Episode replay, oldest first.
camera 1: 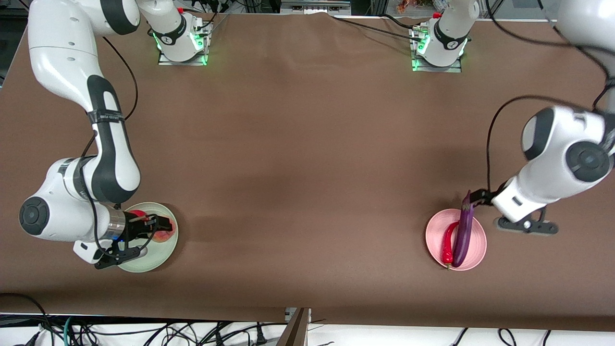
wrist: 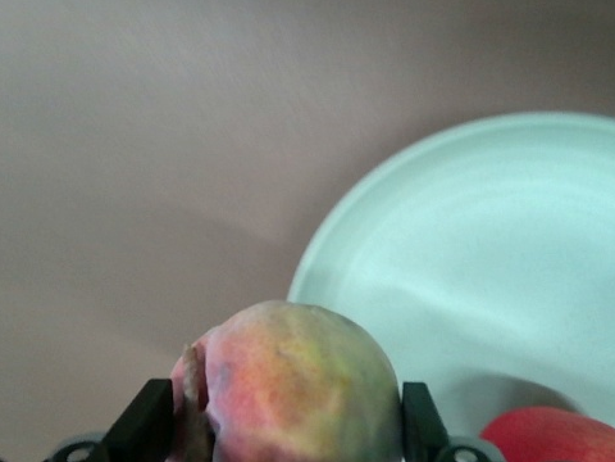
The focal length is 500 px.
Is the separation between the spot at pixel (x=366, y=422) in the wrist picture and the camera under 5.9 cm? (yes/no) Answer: no
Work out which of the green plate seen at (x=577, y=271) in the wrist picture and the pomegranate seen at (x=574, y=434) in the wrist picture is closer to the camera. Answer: the pomegranate
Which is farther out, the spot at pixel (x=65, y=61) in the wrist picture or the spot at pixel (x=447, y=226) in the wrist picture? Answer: the spot at pixel (x=65, y=61) in the wrist picture
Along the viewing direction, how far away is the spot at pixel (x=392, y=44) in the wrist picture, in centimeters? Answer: 23.5 cm
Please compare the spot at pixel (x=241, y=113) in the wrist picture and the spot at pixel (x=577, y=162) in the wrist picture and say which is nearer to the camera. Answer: the spot at pixel (x=577, y=162) in the wrist picture
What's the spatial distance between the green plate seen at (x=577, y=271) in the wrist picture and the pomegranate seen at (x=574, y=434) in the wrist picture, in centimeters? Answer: 7.4 cm
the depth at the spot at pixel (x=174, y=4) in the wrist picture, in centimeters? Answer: 25.8 cm
